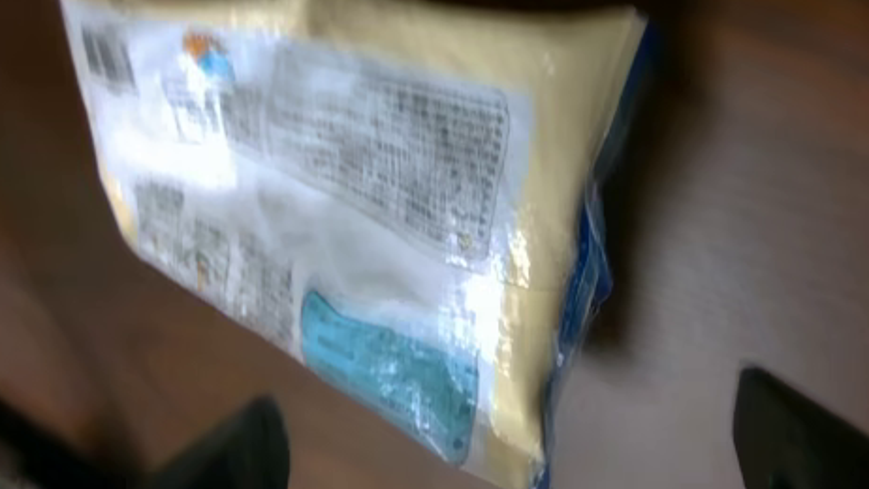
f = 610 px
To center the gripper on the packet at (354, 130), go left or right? Left, I think.
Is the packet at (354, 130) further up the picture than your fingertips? Yes.
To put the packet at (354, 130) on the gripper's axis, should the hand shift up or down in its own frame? The gripper should go up.
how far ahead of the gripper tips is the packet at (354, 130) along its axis 0.09 m along the approach axis.
